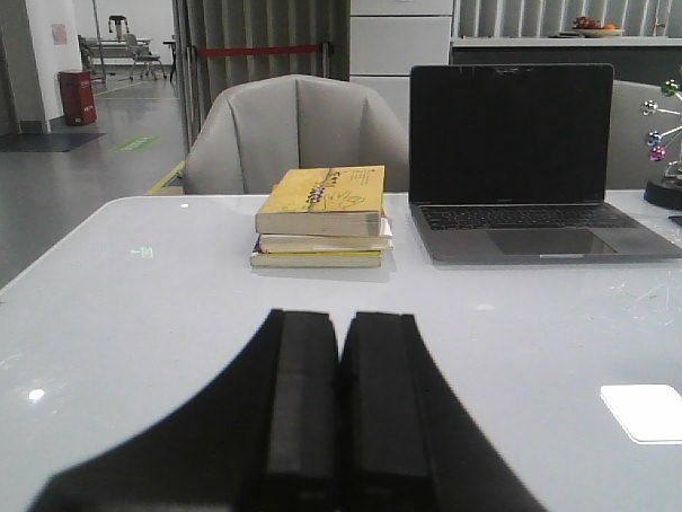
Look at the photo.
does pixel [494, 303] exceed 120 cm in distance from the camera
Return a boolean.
false
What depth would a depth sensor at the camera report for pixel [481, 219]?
77.4 cm
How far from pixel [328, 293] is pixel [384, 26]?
282.2 cm
